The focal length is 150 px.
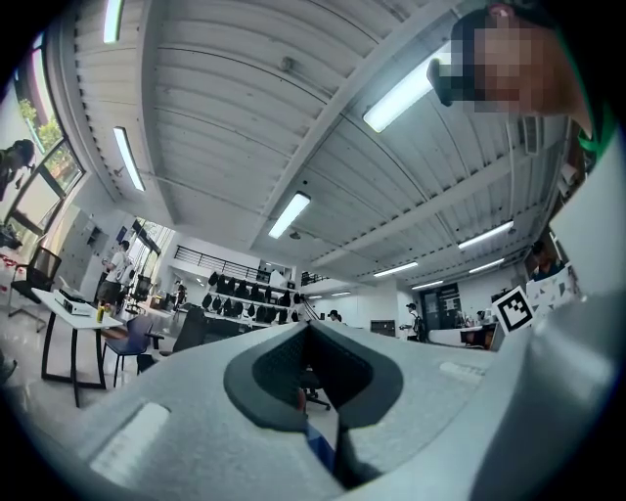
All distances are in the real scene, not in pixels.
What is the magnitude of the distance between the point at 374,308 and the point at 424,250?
2976 mm

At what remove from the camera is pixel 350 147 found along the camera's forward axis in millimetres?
1426

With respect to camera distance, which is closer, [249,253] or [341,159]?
[341,159]

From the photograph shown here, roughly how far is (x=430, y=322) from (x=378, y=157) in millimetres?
7137

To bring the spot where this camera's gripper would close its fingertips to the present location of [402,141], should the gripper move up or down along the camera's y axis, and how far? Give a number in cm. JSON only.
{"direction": "up", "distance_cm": 123.8}

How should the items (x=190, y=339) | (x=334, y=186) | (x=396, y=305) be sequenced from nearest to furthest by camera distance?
(x=190, y=339) → (x=334, y=186) → (x=396, y=305)

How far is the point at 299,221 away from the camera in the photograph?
9.001ft

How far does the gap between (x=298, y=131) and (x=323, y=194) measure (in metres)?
0.94

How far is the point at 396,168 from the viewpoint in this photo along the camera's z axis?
5.161 ft

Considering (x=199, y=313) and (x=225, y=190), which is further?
(x=225, y=190)

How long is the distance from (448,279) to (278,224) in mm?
6563

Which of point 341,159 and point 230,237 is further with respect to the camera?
point 230,237

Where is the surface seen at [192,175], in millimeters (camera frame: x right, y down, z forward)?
(-1856, -1137, 1779)

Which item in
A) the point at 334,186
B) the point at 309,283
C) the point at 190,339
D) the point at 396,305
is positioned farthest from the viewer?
the point at 309,283

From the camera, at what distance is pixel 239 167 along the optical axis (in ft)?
5.65

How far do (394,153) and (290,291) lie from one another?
10.477 feet

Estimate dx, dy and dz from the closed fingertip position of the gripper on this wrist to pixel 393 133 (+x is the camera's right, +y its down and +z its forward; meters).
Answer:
(0.856, -1.275, 1.099)

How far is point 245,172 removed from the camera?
179.6 cm

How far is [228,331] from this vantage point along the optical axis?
1.45m

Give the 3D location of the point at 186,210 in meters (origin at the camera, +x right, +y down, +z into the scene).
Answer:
(-2.693, -0.815, 2.554)

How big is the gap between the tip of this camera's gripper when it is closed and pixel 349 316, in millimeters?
6445

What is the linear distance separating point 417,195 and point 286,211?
1955 mm

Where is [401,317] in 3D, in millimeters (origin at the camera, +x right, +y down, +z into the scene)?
(3257, 2507, 4610)

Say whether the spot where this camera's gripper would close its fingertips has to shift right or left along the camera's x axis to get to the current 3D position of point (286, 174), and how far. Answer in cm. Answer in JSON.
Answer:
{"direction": "left", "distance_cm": 31.5}

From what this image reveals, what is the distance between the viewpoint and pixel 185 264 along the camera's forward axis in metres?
6.21

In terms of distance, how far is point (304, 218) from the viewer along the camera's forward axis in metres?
2.65

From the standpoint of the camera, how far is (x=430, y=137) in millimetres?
1126
